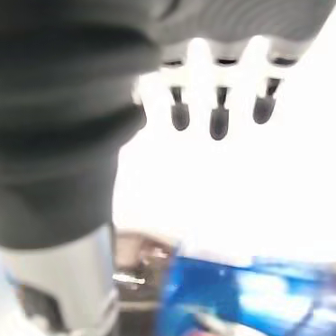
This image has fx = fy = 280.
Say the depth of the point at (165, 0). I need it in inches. ~2.4 inches
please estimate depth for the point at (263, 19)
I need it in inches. ~3.2 inches
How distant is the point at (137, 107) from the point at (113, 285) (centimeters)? ~5.2 centimeters
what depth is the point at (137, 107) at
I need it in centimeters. ~6.3 centimeters
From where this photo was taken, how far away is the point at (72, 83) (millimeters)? ~50 millimeters
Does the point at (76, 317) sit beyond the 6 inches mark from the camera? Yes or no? no
